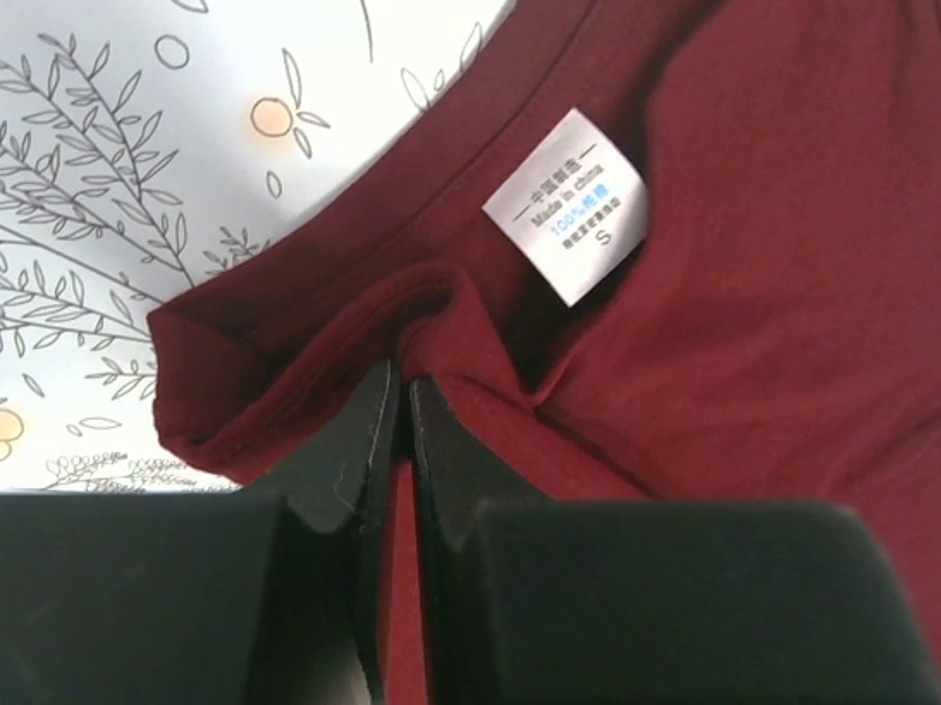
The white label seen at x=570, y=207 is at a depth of 6.1 in.
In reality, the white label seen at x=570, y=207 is 1.2 in wide.
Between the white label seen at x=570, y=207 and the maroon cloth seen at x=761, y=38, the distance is 2.4 in.
